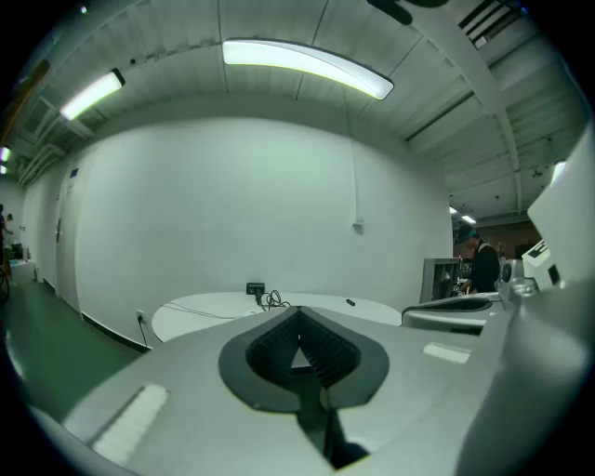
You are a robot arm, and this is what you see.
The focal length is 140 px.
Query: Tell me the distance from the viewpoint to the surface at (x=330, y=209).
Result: approximately 103.6 centimeters
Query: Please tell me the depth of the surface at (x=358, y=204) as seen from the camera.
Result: approximately 108.1 centimeters
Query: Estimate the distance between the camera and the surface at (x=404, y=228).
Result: approximately 116.3 centimeters
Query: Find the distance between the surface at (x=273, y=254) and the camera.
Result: approximately 94.9 centimeters
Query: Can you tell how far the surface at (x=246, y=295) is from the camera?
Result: approximately 82.1 centimeters
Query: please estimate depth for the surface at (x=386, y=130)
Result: approximately 123.0 centimeters
